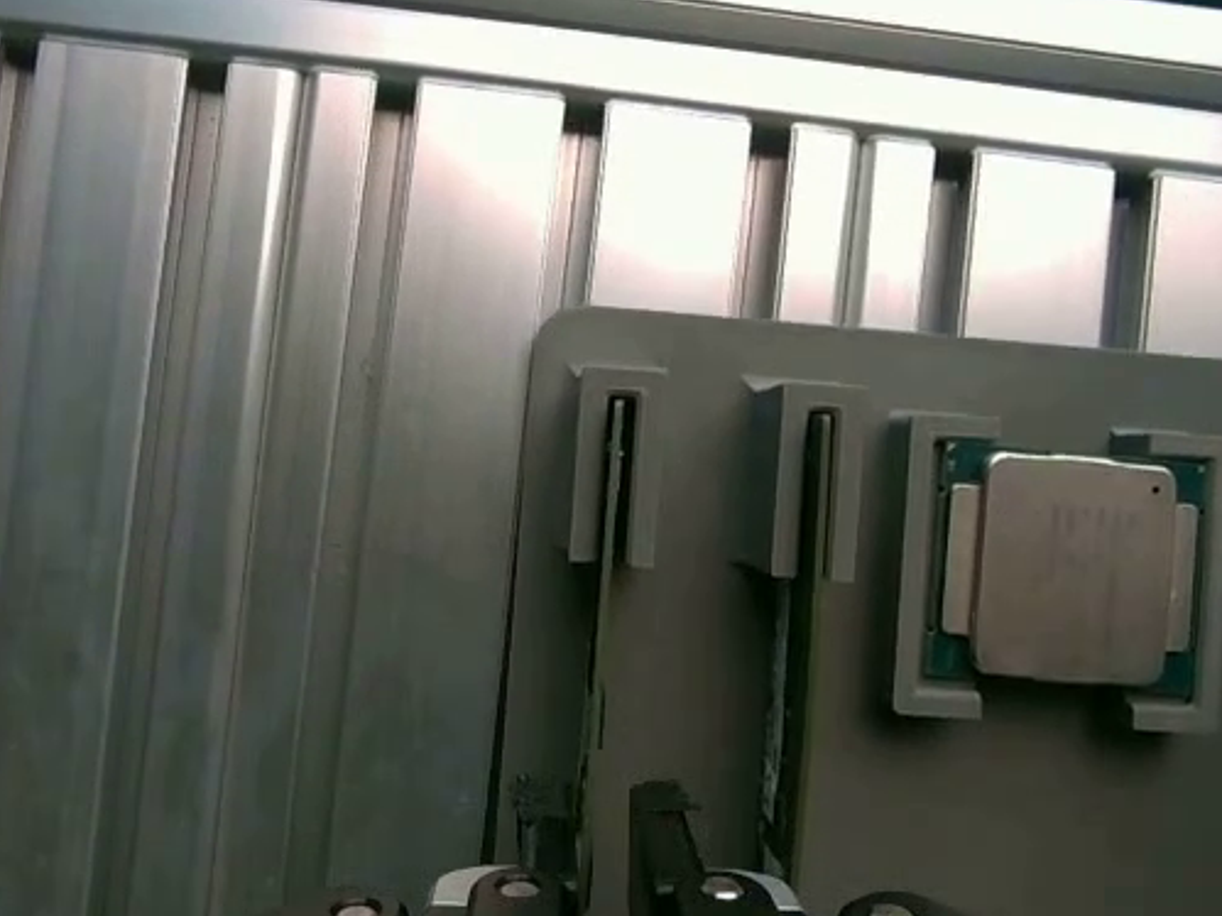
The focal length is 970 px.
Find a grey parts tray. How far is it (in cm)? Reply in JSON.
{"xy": [765, 510], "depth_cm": 17.8}
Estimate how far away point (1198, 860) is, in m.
0.195
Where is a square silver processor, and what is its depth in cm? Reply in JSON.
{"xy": [1076, 527], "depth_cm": 18.2}
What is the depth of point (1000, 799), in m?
0.193
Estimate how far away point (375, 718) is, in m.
0.196
